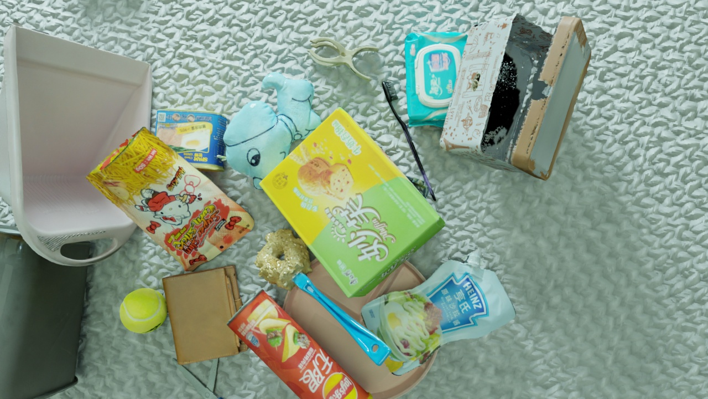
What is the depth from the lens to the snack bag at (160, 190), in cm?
70.8
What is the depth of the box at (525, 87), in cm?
63.3
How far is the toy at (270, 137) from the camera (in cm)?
73.1
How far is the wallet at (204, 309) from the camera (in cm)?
75.0
